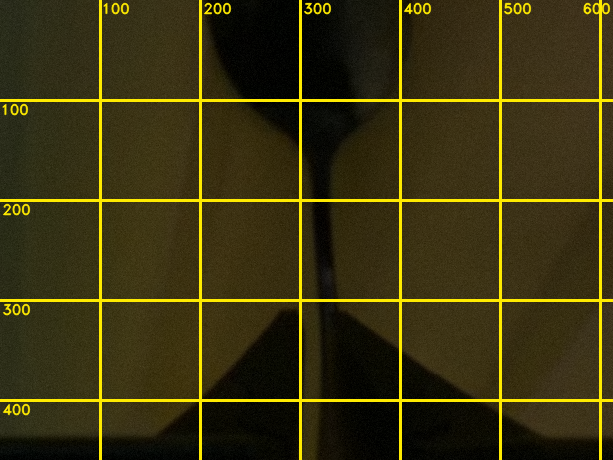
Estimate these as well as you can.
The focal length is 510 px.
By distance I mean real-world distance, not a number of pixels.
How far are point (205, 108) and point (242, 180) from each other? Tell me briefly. They're about 0.8 inches apart.
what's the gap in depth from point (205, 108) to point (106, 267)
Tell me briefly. That's about 0.8 inches.
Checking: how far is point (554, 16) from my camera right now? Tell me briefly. Roughly 4.0 inches.
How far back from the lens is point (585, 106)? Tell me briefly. 4.3 inches from the camera.
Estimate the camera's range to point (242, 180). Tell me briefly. It's about 4.9 inches away.
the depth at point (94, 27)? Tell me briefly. 4.3 inches, roughly.
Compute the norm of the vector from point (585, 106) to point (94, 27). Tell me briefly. Around 4.2 inches, point to point.
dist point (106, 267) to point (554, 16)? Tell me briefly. Approximately 4.8 inches.
